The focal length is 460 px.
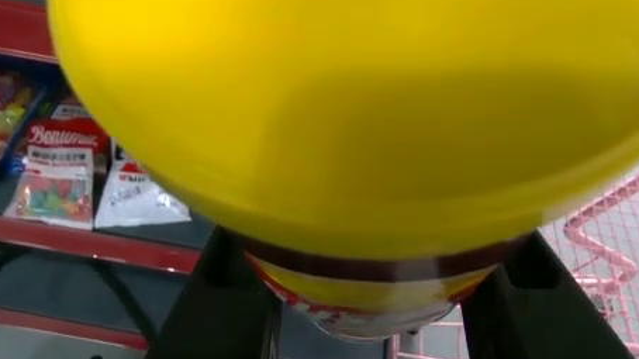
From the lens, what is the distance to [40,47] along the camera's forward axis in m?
0.334

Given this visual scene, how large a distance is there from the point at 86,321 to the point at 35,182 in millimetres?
434

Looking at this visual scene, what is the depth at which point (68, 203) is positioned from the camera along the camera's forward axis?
68.0 centimetres

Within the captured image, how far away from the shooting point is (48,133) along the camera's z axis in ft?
2.317

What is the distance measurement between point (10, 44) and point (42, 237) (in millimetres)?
438

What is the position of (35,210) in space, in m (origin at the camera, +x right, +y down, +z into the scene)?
(-0.413, 0.045, 0.678)

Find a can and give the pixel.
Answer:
(399, 66)

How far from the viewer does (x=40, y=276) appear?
1026 millimetres

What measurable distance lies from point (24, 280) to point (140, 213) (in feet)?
1.769

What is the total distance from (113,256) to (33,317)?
459mm

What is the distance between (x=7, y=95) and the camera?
74.4 cm

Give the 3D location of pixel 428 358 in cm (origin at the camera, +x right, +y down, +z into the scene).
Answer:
(22.7, 37.3, 97.4)

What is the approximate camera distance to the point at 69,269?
40.78 inches

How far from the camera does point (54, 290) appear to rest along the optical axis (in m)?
1.015

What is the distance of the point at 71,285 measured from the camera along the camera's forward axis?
102.1 centimetres
